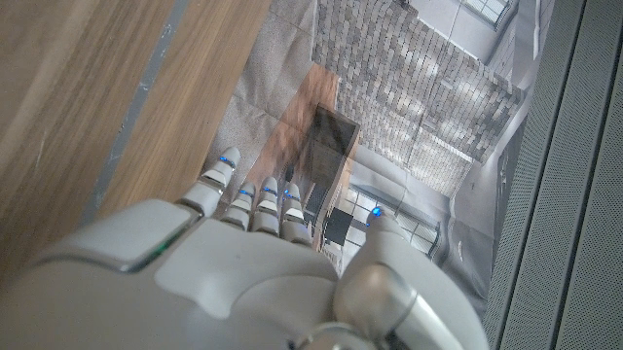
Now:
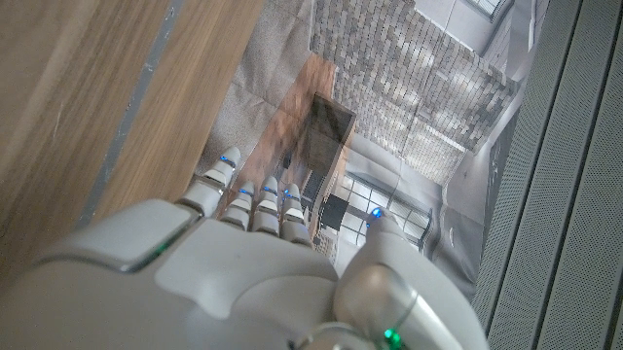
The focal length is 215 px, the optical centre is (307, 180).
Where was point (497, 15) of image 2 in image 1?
[501, 23]
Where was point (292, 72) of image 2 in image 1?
[294, 83]
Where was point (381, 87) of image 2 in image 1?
[384, 97]
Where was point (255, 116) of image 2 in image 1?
[256, 128]
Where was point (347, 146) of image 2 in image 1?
[350, 158]
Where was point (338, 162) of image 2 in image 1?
[342, 175]
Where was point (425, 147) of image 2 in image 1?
[431, 158]
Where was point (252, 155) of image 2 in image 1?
[253, 168]
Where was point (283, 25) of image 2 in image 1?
[285, 36]
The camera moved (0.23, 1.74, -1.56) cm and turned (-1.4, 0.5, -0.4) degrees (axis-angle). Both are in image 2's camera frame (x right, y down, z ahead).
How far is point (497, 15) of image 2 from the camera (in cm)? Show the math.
Same point in image 1: (501, 23)
Lens distortion: small, but non-square pixels can throw off triangulation
Estimated depth ~ 70.7 cm
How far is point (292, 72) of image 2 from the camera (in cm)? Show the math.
Same point in image 1: (294, 83)
Lens distortion: small, but non-square pixels can throw off triangulation
Estimated depth ~ 54.9 cm
